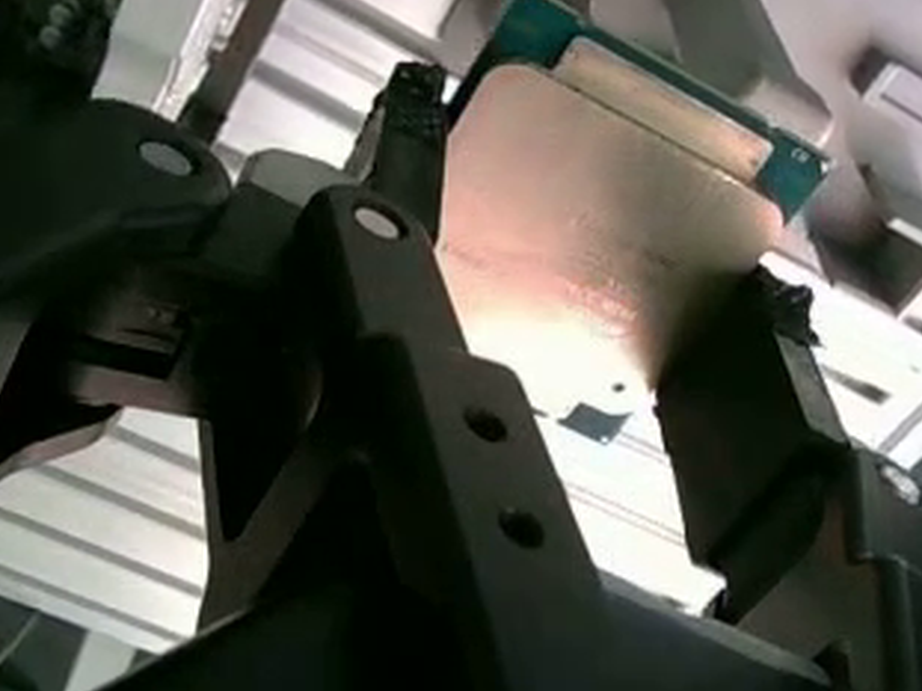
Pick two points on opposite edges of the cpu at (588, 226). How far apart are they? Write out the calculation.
Physical span ~ 4.0 cm
Edge pixels: (444, 144), (715, 299)
Span in pixels = sqrt((715 - 444)**2 + (299 - 144)**2) = 312 px
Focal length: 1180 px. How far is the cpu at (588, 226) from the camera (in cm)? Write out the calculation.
Depth = focal length * physical span / span in pixels = 1180 * 4.0 / 312 = 15.1 cm
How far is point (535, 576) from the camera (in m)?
0.075
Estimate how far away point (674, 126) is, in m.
0.138
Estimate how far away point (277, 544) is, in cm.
9.5
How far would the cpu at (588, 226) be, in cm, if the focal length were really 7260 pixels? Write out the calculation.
Depth = focal length * physical span / span in pixels = 7260 * 4.0 / 312 = 93.1 cm
